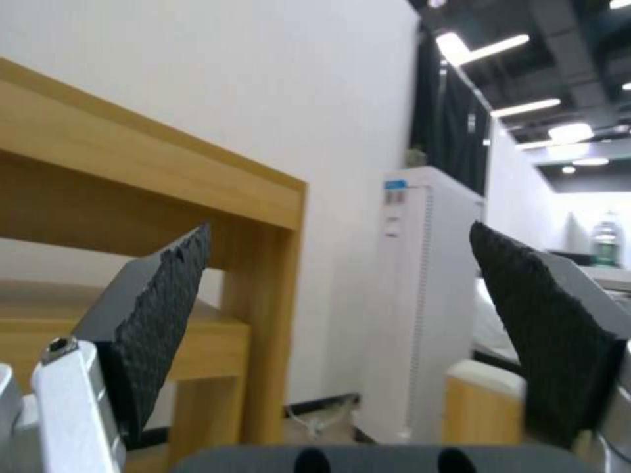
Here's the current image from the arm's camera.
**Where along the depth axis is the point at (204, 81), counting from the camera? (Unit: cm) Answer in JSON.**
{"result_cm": 123.7}

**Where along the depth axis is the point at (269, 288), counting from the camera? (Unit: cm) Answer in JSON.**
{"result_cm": 81.1}

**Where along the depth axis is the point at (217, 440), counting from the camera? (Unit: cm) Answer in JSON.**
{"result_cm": 75.1}

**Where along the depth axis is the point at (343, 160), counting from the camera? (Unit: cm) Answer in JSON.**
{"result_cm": 169.9}

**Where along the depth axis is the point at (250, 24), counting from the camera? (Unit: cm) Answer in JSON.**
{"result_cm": 133.2}

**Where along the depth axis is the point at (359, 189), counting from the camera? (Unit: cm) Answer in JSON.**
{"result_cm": 177.5}

